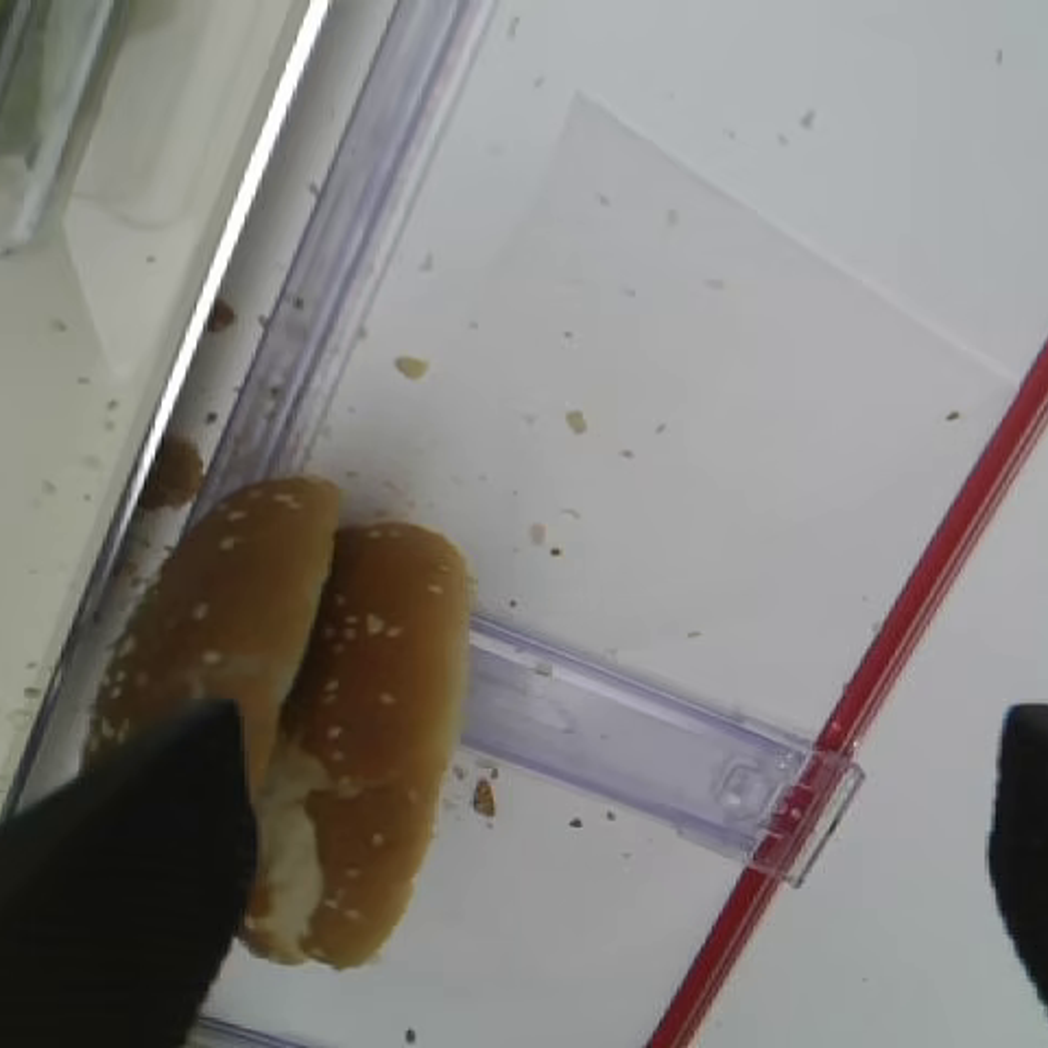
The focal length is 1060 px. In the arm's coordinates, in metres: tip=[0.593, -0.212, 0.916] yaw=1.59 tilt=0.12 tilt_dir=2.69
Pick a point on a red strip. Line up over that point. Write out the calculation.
Red strip: at (1014, 442)
Going straight down, the gripper lands at: (585, 467)
Gap right in the image: about 0.109 m
Gap up in the image: about 0.004 m
Image right, in the arm's axes = (cos(yaw), sin(yaw)) = (cos(1.59), sin(1.59)) = (-0.019, 1.000)
Image up, in the arm's axes = (-sin(yaw), cos(yaw)) = (-1.000, -0.019)
Move = gap right * image right + gap up * image up = 0.109 * (-0.019, 1.000) + 0.004 * (-1.000, -0.019) = (-0.006, 0.109) m
New position = tip + move = (0.593, -0.212) + (-0.006, 0.109) = (0.587, -0.103) m
Distance to move = sqrt((-0.006)^2 + 0.109^2) = 0.109 m
Already lined up (within 0.02 m)? 0.109 >= 0.02, so no
